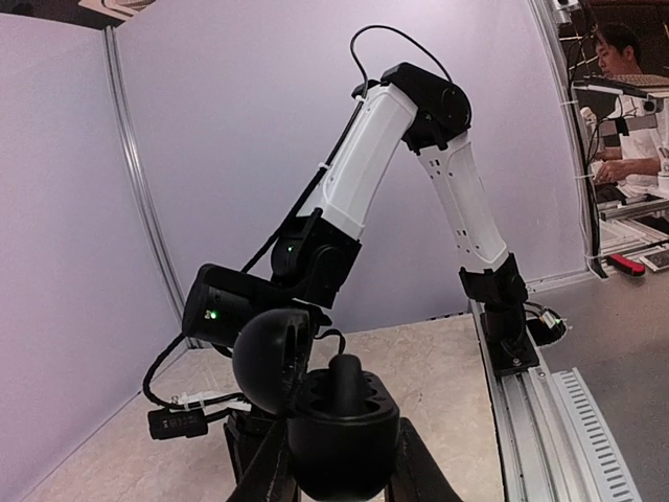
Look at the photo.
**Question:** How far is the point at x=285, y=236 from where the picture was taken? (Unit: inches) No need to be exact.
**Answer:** 14 inches.

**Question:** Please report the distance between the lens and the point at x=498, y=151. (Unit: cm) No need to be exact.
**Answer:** 68 centimetres.

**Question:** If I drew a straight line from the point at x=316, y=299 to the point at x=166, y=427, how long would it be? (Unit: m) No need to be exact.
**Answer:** 0.18 metres.

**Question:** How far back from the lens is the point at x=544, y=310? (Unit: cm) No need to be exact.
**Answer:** 58 centimetres.

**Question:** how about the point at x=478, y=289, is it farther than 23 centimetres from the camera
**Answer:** Yep.

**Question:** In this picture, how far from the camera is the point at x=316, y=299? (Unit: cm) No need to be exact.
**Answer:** 34 centimetres.

